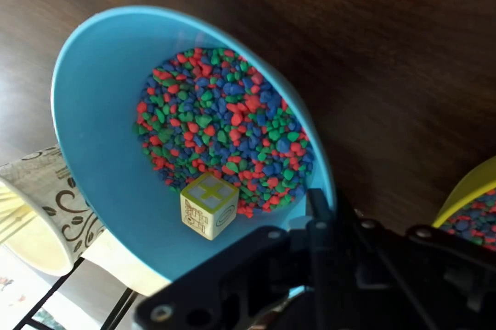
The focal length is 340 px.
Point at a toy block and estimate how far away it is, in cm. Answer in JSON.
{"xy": [209, 206], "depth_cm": 23.1}
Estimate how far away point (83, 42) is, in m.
0.162
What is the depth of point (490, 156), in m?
0.233
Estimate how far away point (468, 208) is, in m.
0.228
